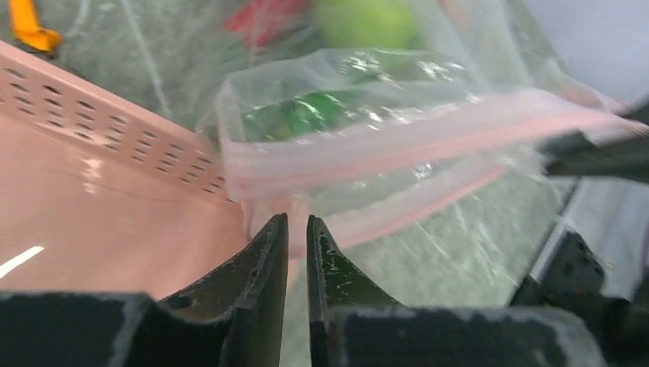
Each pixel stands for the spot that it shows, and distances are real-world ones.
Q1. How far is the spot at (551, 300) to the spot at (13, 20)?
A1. 467 millimetres

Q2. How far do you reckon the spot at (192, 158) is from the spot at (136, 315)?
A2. 193 millimetres

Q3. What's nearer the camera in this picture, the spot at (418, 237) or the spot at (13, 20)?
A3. The spot at (13, 20)

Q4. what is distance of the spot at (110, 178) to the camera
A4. 252 millimetres

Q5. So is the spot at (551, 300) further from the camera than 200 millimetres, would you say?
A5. Yes

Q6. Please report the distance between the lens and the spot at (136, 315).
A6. 36 millimetres

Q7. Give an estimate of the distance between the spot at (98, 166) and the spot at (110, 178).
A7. 10 millimetres

